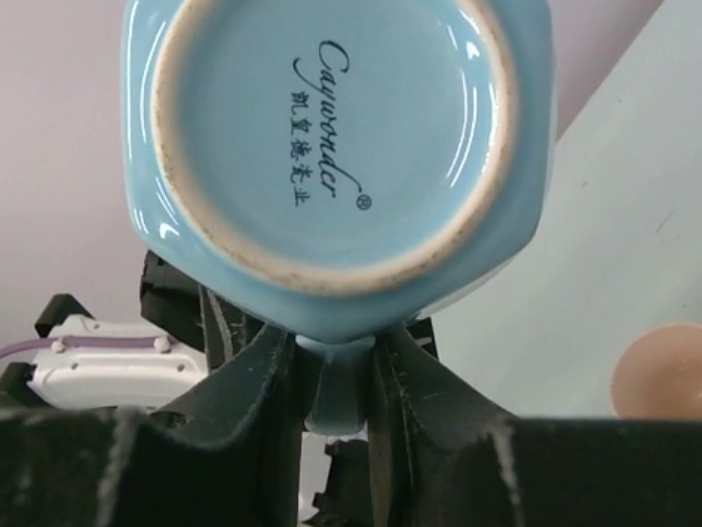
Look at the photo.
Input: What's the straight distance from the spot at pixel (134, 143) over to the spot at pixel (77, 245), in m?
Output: 0.726
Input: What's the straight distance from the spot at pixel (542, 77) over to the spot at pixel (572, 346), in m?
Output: 0.546
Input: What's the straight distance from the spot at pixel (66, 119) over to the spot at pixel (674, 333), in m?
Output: 0.675
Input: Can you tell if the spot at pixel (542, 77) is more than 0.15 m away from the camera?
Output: no
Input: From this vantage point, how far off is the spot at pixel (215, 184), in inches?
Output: 3.5
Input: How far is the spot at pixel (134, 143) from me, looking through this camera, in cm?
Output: 8.9
